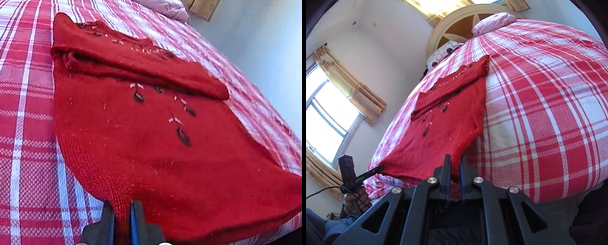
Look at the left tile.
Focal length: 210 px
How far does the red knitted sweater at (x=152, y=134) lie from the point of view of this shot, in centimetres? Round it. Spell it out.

twenty-six centimetres

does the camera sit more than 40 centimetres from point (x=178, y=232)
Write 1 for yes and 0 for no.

0

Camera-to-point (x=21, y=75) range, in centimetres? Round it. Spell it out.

twenty-four centimetres

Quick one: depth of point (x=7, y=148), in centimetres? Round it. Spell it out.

sixteen centimetres

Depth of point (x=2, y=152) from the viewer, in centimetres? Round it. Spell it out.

fifteen centimetres

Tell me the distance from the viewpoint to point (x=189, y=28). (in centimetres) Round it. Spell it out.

one hundred forty-seven centimetres

